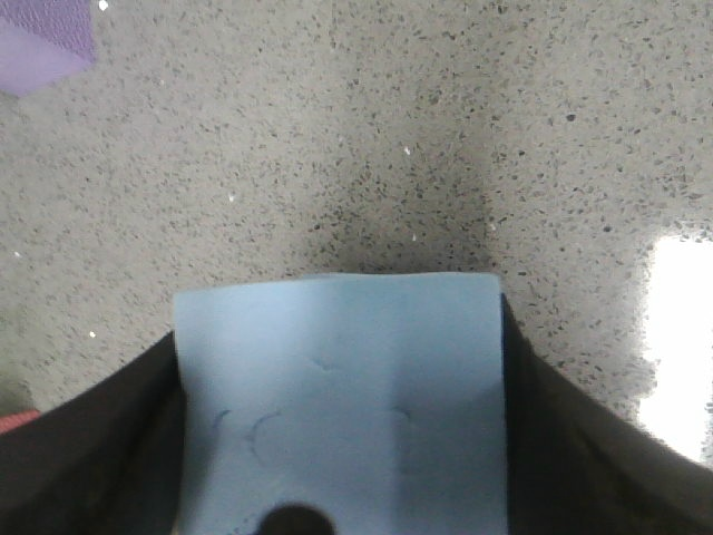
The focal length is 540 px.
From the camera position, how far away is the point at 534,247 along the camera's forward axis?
0.223 metres

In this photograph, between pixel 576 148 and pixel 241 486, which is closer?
pixel 241 486

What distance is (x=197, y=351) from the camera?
0.097 meters

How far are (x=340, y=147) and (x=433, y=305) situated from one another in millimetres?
172

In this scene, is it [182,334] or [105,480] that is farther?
[182,334]

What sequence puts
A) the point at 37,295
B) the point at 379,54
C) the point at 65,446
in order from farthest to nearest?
the point at 37,295 > the point at 379,54 > the point at 65,446

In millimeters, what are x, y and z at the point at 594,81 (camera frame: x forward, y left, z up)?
(222, -95, 65)

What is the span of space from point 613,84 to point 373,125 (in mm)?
100

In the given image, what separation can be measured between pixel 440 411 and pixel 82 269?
26.8 cm

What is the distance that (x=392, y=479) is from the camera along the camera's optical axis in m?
0.091

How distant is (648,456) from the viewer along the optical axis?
0.234 feet

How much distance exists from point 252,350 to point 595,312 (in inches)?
6.38

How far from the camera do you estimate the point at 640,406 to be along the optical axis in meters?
0.205

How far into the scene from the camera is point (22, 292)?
12.50 inches

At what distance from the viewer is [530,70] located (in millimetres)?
230

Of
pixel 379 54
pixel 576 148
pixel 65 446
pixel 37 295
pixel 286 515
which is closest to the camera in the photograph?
pixel 65 446

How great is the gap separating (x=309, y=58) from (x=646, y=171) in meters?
0.159

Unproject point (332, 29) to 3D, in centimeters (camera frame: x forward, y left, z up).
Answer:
(26.4, 1.2, 10.3)

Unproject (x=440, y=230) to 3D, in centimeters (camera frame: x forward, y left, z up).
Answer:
(23.7, -3.6, 0.5)

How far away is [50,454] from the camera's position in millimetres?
68

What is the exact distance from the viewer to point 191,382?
96mm

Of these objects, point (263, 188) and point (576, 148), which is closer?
point (576, 148)
